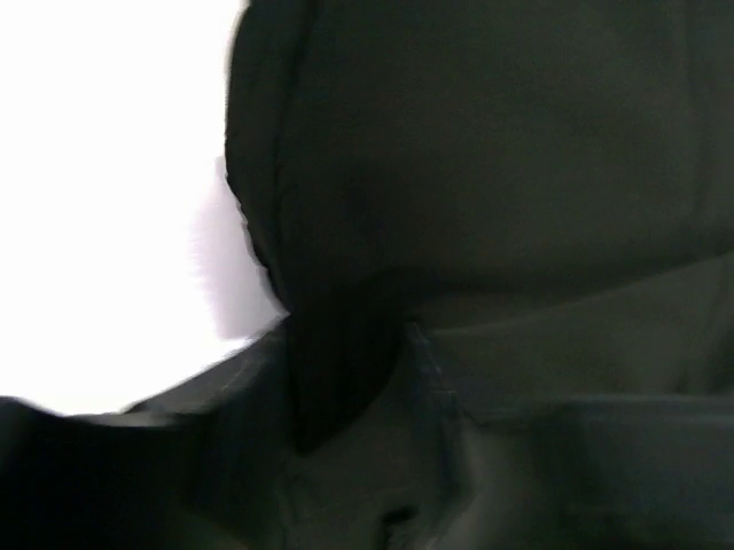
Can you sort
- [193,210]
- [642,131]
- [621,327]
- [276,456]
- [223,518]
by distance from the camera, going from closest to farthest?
[223,518]
[276,456]
[193,210]
[642,131]
[621,327]

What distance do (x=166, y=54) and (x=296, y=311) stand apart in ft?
0.26

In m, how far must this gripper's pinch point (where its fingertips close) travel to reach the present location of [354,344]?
0.006

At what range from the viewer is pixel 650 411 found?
0.03 metres

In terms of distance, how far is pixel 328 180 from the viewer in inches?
5.39

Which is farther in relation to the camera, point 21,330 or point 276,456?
point 21,330

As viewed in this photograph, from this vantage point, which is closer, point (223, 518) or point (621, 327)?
point (223, 518)

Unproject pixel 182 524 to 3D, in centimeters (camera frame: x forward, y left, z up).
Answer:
(6.2, 2.6, -3.4)

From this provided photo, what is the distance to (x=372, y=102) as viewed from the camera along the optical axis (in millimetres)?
134

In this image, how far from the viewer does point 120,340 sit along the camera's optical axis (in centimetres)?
14.4

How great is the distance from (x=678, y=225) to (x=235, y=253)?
15.9 cm

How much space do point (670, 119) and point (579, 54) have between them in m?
0.04

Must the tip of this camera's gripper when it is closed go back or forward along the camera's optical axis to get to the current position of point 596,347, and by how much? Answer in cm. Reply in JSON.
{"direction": "forward", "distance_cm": 2.7}

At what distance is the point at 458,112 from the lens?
14.0 centimetres

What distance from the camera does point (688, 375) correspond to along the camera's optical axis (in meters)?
0.19

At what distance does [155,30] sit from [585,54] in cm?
12.8

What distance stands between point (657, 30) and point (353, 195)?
114 mm

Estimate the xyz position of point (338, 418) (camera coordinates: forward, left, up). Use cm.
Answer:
(15.8, 1.0, -4.9)

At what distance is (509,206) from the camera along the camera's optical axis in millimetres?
151

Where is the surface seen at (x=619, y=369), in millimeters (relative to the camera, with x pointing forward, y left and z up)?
(182, -103, -37)

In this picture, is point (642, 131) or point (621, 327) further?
point (621, 327)

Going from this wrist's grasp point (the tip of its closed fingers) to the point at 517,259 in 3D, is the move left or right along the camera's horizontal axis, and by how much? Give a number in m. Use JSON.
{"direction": "right", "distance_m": 0.058}

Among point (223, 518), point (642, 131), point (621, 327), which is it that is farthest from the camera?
point (621, 327)

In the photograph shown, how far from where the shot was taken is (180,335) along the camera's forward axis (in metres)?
0.15

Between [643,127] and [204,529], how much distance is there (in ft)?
0.57

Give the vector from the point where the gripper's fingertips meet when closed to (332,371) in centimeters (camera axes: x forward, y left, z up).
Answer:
(0.3, 0.6, -1.5)

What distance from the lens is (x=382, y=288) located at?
148 millimetres
